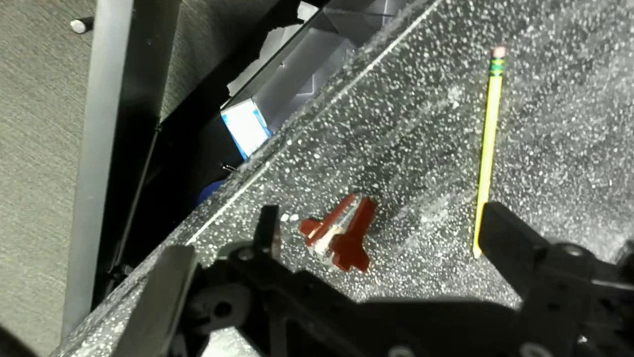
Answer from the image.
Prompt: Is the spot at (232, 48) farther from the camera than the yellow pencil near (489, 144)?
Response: yes

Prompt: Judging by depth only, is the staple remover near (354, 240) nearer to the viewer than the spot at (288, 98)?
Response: yes

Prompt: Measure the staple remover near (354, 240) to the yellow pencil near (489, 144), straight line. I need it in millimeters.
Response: 151 mm

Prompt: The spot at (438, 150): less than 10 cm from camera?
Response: no

